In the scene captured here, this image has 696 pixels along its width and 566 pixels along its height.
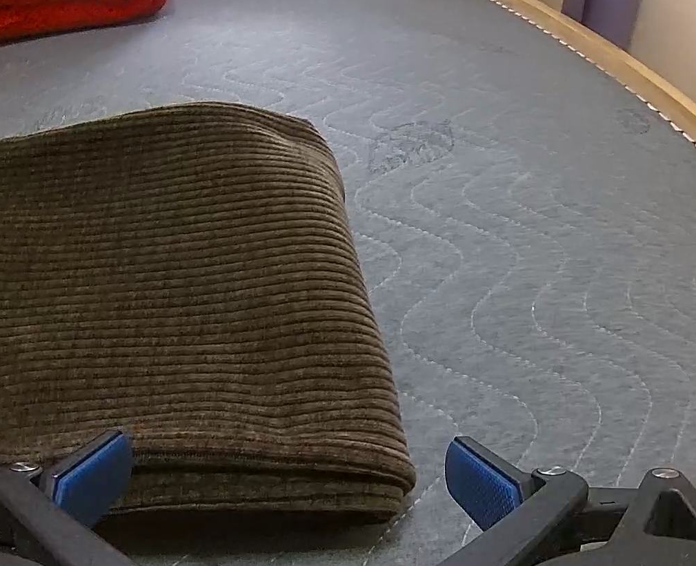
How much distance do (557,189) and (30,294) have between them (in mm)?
512

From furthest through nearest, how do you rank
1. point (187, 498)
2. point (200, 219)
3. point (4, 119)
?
point (4, 119) → point (200, 219) → point (187, 498)

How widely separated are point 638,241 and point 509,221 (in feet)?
0.529

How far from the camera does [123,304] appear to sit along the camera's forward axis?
0.877 feet

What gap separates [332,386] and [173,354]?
3.25 inches

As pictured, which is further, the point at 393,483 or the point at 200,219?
the point at 200,219

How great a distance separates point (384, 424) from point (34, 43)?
3.139ft

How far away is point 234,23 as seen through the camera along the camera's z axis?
0.848m

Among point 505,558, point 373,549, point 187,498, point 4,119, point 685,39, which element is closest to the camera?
point 505,558

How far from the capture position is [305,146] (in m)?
0.370

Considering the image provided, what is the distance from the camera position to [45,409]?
0.725 ft

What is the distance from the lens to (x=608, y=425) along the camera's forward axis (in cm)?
31.8

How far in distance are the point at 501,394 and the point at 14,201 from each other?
1.157ft

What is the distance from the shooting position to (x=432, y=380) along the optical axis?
1.075ft

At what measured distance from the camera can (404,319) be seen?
365mm

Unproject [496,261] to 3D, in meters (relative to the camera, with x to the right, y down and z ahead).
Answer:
(0.127, -0.019, 0.428)

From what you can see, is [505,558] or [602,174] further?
[602,174]

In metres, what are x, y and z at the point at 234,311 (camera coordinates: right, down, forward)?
(-0.060, 0.015, 0.271)

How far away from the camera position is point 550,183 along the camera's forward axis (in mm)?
543

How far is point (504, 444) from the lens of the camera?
29.9 centimetres

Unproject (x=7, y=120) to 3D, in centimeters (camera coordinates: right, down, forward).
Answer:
(-43.2, -22.1, 54.1)

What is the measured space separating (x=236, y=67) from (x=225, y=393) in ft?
1.913

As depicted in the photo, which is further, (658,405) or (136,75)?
(136,75)
